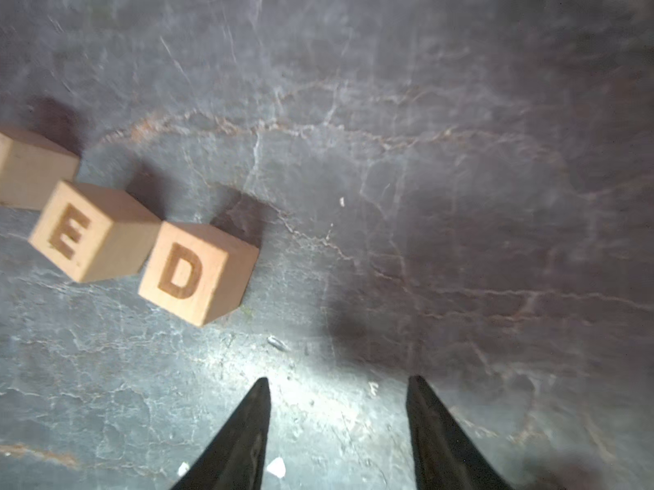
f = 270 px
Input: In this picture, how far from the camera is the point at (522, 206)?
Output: 11.4 cm
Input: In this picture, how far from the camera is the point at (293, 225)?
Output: 13.1 cm
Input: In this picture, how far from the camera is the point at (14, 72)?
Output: 15.7 cm
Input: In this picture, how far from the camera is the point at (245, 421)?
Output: 7.5 cm
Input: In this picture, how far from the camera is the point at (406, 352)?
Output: 12.3 cm
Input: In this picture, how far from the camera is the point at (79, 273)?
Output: 11.8 cm
